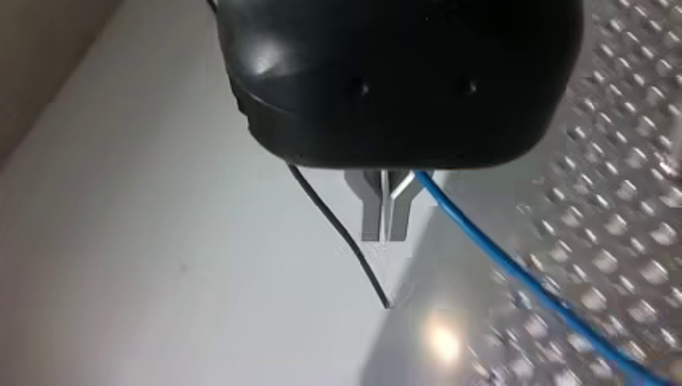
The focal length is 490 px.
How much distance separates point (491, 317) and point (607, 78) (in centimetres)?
15.3

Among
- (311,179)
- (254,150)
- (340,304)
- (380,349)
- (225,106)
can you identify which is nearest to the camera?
(380,349)

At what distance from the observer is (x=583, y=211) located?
247mm

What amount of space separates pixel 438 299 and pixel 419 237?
0.128ft

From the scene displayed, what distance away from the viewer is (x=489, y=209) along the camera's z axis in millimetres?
268

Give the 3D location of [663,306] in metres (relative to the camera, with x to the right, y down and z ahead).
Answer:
(0.138, 0.043, 0.213)

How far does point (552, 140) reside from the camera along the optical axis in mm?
272

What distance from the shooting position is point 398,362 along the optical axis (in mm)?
249

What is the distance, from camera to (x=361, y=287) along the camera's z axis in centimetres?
28.0

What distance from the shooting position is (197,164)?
15.52 inches

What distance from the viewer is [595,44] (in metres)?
0.292

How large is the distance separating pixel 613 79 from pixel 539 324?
5.78 inches

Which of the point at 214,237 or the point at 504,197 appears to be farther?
the point at 214,237

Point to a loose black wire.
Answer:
[345,237]

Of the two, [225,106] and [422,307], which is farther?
[225,106]

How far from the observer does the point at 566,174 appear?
260 mm

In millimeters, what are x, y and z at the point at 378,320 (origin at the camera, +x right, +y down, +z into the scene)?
(17, 61, 265)

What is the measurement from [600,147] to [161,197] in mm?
313
